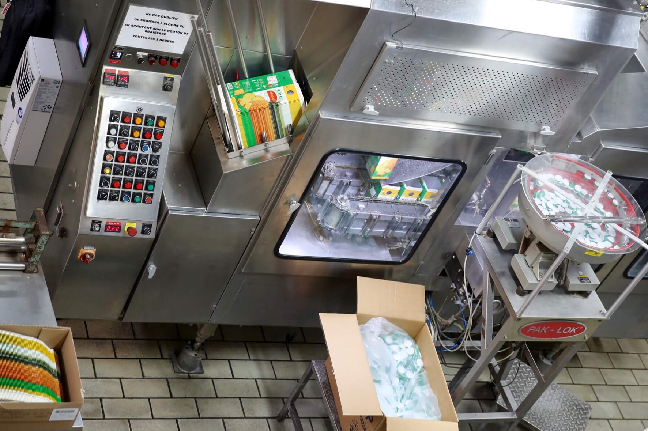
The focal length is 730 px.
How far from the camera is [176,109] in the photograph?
3587mm

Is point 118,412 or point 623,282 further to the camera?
point 623,282

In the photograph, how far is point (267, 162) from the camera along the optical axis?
346cm

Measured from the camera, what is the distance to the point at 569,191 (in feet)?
12.1

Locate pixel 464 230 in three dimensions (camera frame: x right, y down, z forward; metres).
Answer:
(0.80, 0.09, 4.14)

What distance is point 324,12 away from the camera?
3328mm

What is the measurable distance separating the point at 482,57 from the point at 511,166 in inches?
38.5

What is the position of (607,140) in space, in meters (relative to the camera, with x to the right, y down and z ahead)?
(1.58, -0.42, 4.05)

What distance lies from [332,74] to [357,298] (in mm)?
1423

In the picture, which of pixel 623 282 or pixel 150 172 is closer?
pixel 150 172

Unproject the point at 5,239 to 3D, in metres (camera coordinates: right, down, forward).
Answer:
(-1.25, 0.09, 2.85)

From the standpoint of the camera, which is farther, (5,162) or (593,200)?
(5,162)

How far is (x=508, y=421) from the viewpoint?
4096mm

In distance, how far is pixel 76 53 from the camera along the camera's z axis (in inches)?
139

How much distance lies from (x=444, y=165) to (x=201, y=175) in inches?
49.8

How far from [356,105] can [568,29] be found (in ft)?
3.50

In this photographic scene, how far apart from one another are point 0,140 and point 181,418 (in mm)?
2242

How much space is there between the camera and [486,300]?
3.75 meters

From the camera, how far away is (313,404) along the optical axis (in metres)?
4.28

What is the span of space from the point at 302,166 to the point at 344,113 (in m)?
0.34

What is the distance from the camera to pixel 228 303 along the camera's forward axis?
4.00 meters
